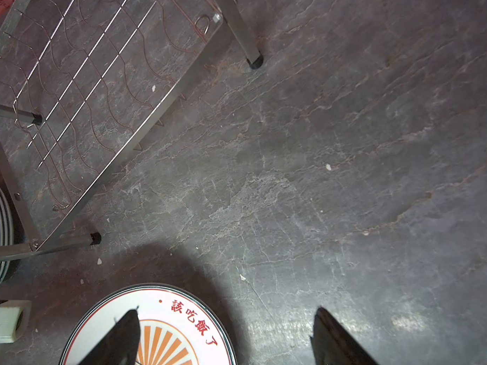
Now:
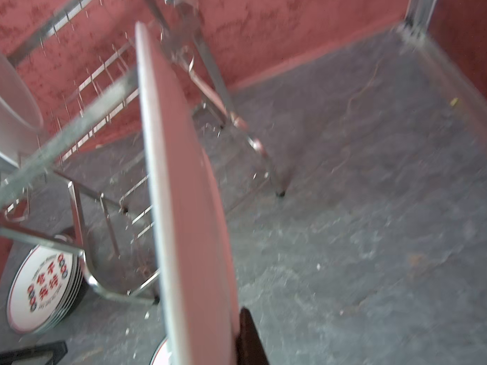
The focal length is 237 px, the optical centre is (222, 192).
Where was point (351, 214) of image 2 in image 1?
[390, 63]
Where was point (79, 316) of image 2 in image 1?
[26, 269]
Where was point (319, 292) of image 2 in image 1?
[330, 207]
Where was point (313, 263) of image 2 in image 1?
[319, 163]
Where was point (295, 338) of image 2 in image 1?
[294, 275]
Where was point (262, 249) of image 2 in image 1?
[238, 151]
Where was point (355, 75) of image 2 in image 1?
out of view
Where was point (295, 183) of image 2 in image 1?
[285, 23]
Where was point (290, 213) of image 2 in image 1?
[279, 83]
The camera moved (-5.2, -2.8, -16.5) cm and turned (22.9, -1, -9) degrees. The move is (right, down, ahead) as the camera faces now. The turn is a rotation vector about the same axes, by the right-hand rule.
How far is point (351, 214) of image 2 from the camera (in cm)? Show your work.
In image 1: (390, 63)
Lens distortion: small, but non-square pixels can throw off triangulation
Depth ≈ 39.3 cm
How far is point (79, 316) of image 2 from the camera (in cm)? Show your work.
In image 1: (26, 269)
Lens distortion: small, but non-square pixels can throw off triangulation
Depth ≈ 51.3 cm
